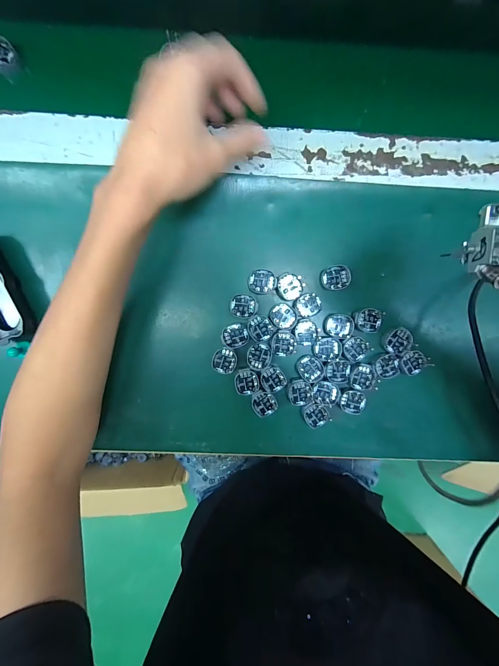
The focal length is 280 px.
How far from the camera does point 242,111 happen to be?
0.24 metres

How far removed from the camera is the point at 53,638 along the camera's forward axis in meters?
0.17

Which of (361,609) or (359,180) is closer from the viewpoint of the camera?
(361,609)

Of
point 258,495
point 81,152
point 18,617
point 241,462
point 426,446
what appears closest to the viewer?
point 18,617

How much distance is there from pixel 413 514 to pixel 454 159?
1.39 m

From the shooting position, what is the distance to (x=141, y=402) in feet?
1.00

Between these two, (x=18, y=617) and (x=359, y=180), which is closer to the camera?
(x=18, y=617)

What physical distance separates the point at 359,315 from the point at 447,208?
5.65 inches

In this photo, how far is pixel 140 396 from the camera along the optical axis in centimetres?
30.5

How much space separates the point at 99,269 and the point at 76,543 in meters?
0.21

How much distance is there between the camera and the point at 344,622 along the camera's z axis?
21.0 cm

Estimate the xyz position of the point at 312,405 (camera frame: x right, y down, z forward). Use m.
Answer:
(0.067, 0.077, 0.299)

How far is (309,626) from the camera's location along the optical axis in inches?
8.17

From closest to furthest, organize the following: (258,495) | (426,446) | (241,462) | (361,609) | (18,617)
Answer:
(18,617)
(361,609)
(426,446)
(258,495)
(241,462)

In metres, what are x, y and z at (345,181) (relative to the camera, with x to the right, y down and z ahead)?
(0.098, -0.156, 0.288)

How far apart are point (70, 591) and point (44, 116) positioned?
0.41 m

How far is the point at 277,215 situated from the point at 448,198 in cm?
17.7

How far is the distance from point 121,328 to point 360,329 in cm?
25.2

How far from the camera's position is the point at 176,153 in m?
0.20

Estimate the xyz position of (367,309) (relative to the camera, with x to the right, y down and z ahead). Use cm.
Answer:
(12.3, -2.4, 29.2)

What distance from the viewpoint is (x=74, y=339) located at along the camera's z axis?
0.695 ft

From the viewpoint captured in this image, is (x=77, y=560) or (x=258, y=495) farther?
(x=258, y=495)

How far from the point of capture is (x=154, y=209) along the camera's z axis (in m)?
0.20
